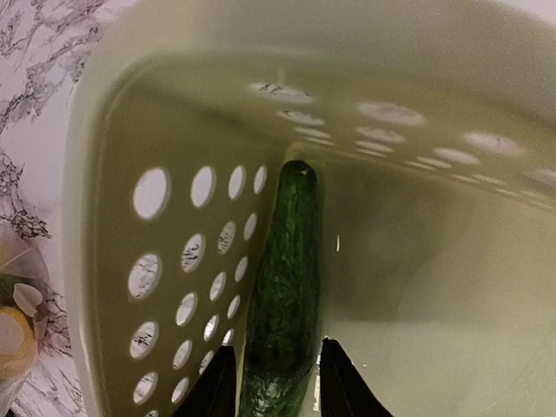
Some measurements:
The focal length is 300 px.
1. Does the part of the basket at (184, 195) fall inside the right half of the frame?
no
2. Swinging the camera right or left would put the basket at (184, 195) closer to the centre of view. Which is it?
left
